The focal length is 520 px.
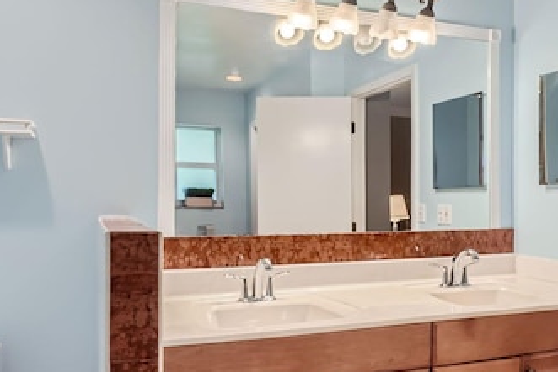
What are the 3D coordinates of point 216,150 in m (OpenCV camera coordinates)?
(-0.24, -0.14, 1.99)

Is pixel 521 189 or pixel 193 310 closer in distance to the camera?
pixel 193 310

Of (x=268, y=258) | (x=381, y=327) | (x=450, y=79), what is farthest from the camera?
(x=450, y=79)

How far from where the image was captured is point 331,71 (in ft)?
7.14

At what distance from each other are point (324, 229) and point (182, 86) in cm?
80

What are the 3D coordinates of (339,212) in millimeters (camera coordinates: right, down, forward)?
(248, 111, 2172)

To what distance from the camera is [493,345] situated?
1.78 metres

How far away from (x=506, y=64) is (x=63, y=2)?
1953 millimetres

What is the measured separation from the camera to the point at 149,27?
75.0 inches

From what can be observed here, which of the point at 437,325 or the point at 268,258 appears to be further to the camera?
the point at 268,258

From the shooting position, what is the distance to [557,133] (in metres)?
2.29

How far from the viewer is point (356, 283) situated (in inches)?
85.4

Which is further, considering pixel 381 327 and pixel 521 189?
pixel 521 189

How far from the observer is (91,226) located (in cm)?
184

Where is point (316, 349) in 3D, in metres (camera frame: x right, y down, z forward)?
(0.11, 0.47, 1.52)

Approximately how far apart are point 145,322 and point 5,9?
1.33m

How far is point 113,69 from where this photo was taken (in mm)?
1863

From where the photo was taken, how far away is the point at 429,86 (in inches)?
93.3

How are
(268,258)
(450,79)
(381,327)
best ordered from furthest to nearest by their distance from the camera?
(450,79)
(268,258)
(381,327)

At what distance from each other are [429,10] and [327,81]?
53 centimetres

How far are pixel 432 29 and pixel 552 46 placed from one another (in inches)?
21.7

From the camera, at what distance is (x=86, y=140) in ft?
6.00

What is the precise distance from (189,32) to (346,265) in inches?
43.7
